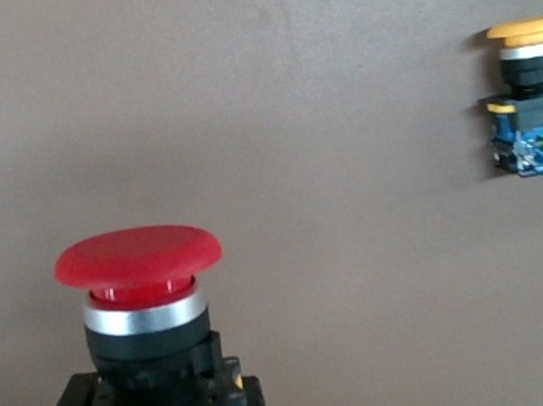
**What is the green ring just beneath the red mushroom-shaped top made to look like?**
The ring beneath the red top isn't green; it is silver and looks like metal.

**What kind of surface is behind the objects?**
It is a plain, flat, greyish-brown surface.

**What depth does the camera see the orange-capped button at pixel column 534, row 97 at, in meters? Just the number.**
0.299

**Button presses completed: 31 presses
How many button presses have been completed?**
31 presses

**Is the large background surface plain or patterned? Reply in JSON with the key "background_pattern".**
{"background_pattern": "plain"}

